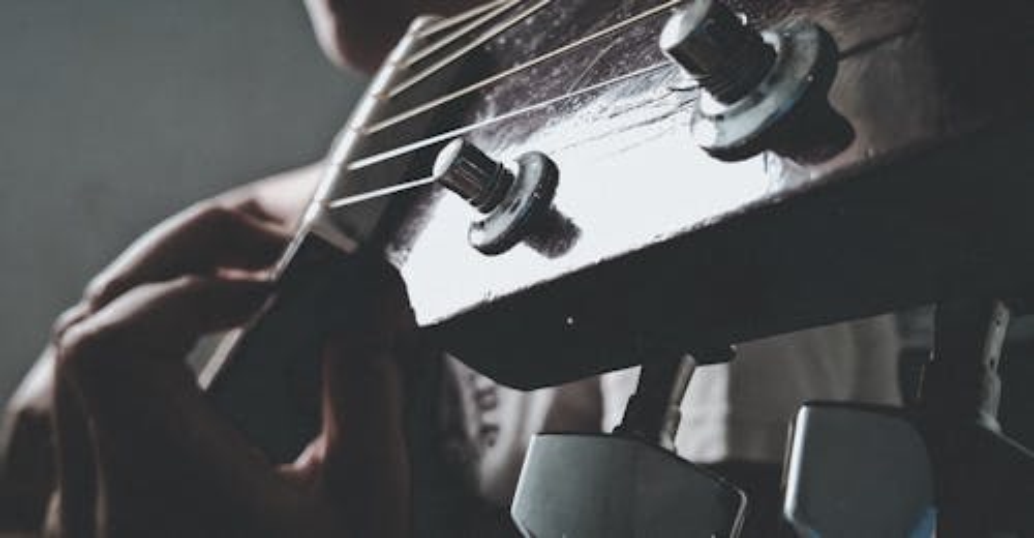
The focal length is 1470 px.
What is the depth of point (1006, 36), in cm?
16.3
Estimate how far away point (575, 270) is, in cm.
19.3
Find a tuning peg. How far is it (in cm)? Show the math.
Location: (497, 193)
Opposite edges: (439, 156), (538, 218)
Size in pixels = √((538 − 439)² + (218 − 156)²) = 117 px
Actual size ≈ 1.6 cm
Depth = focal length × actual size ÷ size in pixels = 1470 × 1.6 ÷ 117 = 20.1 cm
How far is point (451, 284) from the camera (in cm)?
21.3
